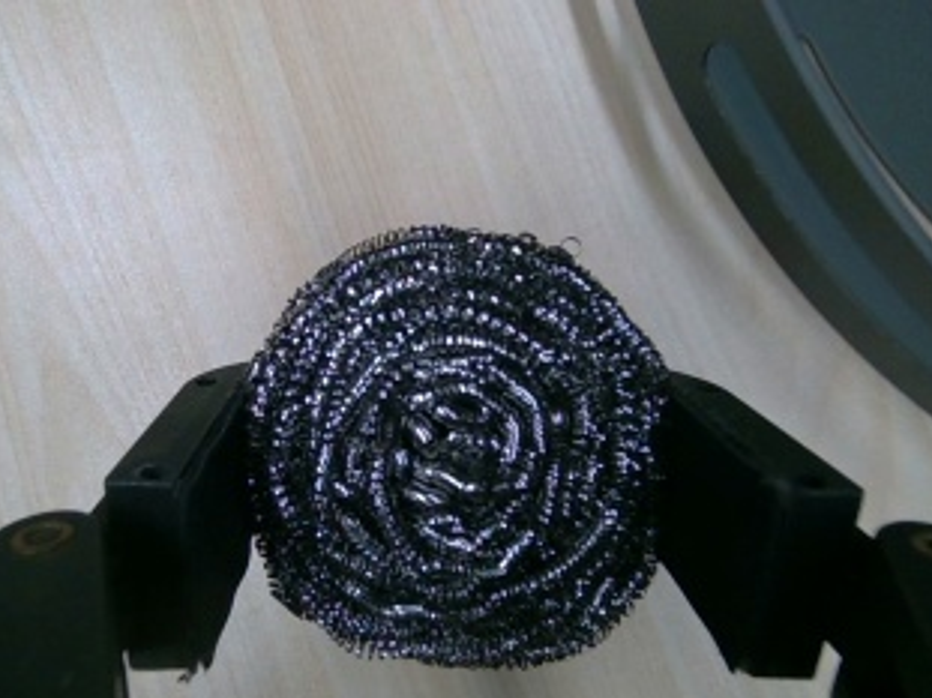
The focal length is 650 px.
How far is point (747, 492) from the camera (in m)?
0.070
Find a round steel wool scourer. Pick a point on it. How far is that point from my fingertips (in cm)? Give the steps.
Where the fingertips would meet: pixel (434, 397), depth: about 11.2 cm
Round steel wool scourer: pixel (457, 399), depth: about 8.1 cm
Ahead = object depth - fingertip depth = 8.1 - 11.2 = -3.1 cm
Right of the fingertips: about 0.0 cm
Down from the fingertips: about -0.1 cm
Distance = sqrt(ahead^2 + right^2 + down^2) = sqrt((-3.1)^2 + 0.0^2 + (-0.1)^2) = 3.1 cm
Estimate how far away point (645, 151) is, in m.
0.159
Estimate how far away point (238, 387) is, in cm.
8.9
